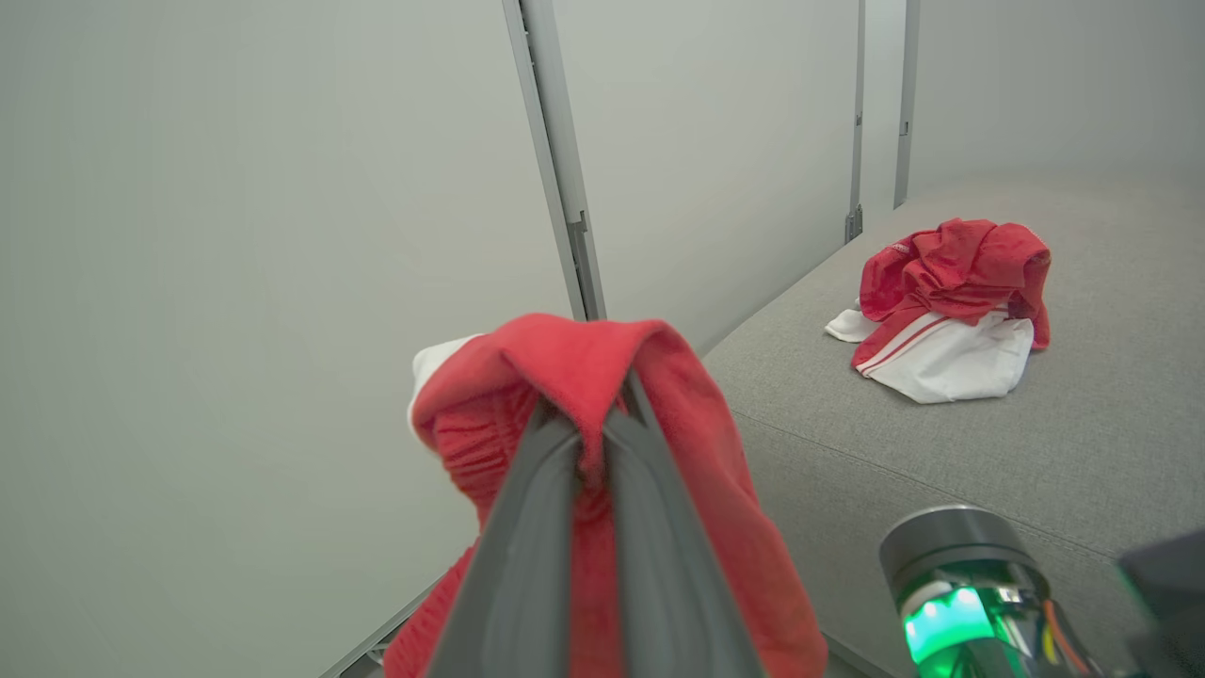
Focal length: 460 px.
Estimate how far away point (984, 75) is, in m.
1.144
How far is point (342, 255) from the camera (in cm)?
50.6
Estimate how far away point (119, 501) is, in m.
0.406
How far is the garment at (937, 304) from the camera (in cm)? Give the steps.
True size ≈ 16.5 cm
Opposite edges: (936, 401), (938, 226)
Size in the image = √((938 − 936)² + (401 − 226)²) = 175 px
Depth = focal length × true size ÷ size in the image = 460 × 16.5 ÷ 175 = 43.4 cm
